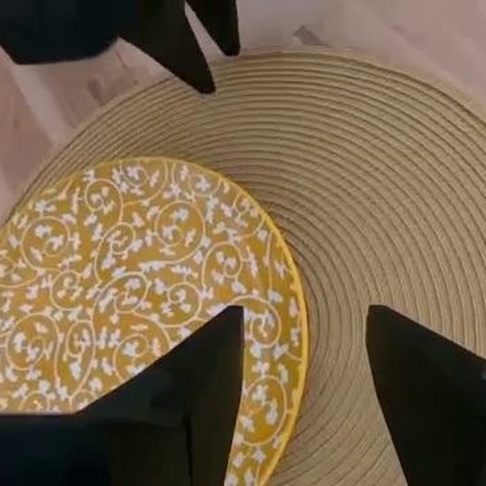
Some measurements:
Question: gripper has to go left to reach the plate near x=112, y=278?
Answer: yep

Question: How far forward until the jaws are level with the plate near x=112, y=278?
Answer: 5.1 inches

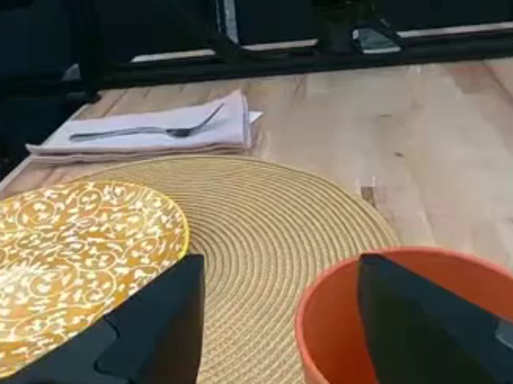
Question: How far forward until the jaws are level with the placemat near x=276, y=221?
Answer: 10.4 inches

